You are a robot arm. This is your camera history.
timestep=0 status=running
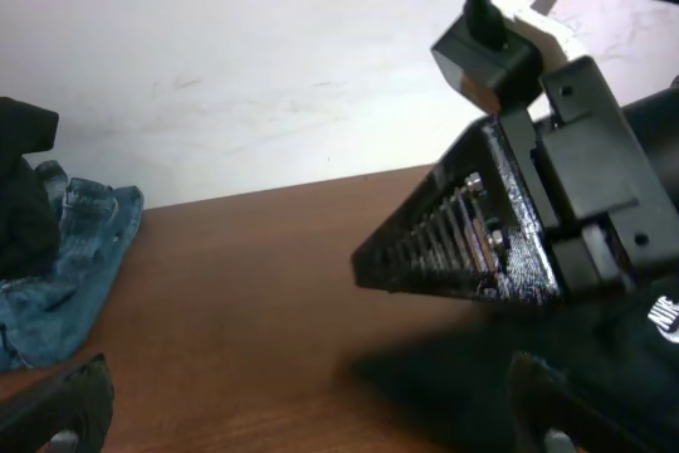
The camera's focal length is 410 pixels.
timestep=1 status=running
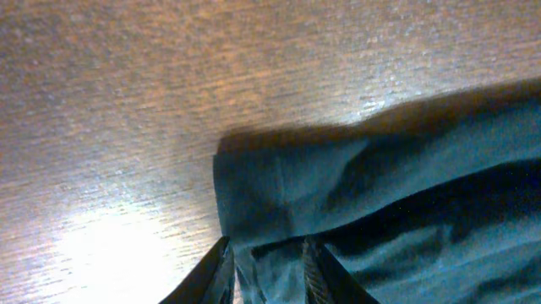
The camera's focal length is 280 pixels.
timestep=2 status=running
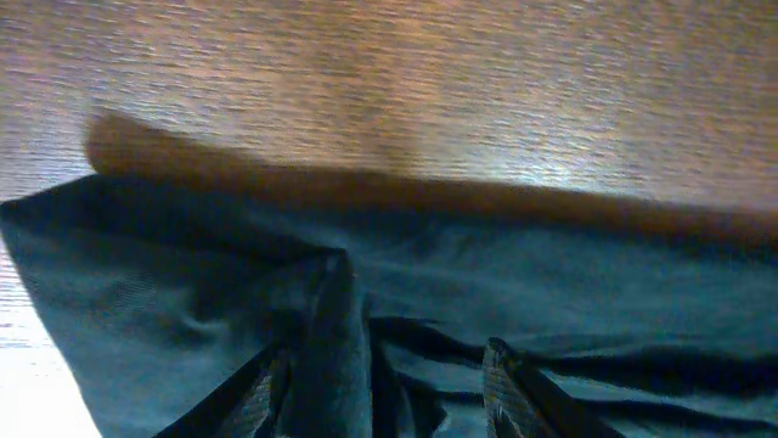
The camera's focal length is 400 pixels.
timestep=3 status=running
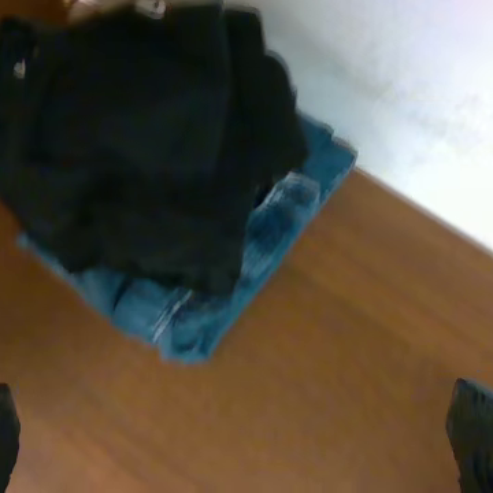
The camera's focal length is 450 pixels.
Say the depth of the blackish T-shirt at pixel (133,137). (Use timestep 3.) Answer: Close to 28 centimetres.
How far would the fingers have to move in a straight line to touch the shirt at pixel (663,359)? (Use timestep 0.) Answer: About 33 centimetres from the shirt at pixel (663,359).
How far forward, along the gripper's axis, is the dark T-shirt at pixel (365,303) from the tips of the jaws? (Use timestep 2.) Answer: Approx. 3 centimetres.
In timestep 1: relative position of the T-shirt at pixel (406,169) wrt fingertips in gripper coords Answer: Shift 5 centimetres to the right, 2 centimetres up and 2 centimetres forward.
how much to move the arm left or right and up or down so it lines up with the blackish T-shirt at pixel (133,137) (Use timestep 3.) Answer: 7 centimetres to the left and 1 centimetre up in the gripper's frame.
